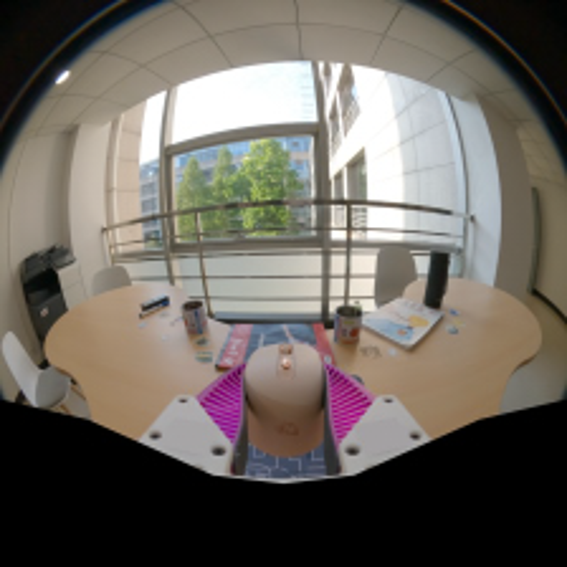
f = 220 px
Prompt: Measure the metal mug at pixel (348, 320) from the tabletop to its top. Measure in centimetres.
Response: 8

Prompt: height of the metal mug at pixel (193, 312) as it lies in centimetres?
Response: 8

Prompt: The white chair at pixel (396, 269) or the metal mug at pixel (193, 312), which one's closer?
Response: metal mug

